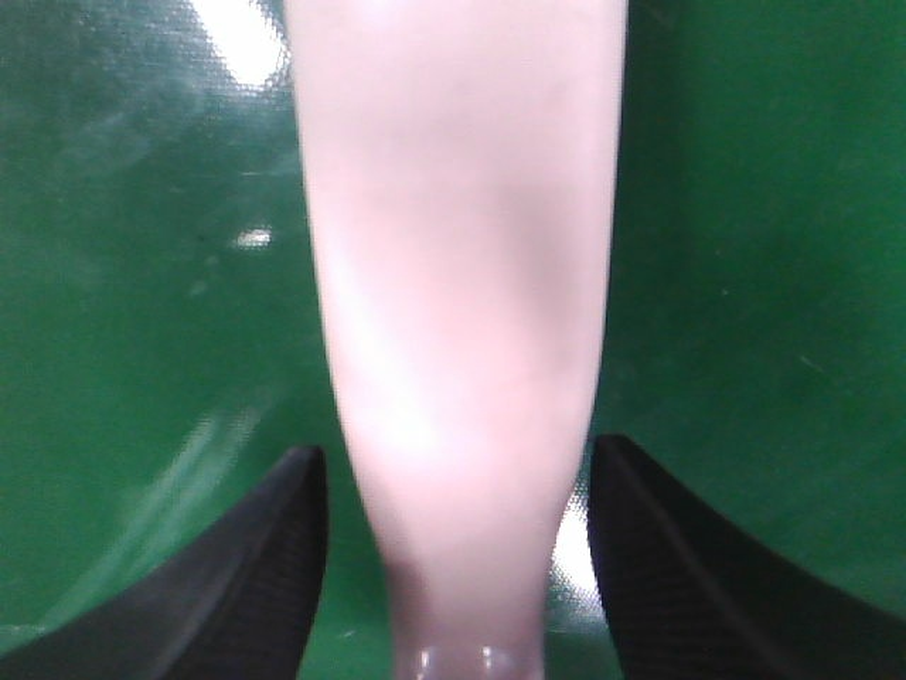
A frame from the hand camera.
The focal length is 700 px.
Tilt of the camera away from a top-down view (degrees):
23
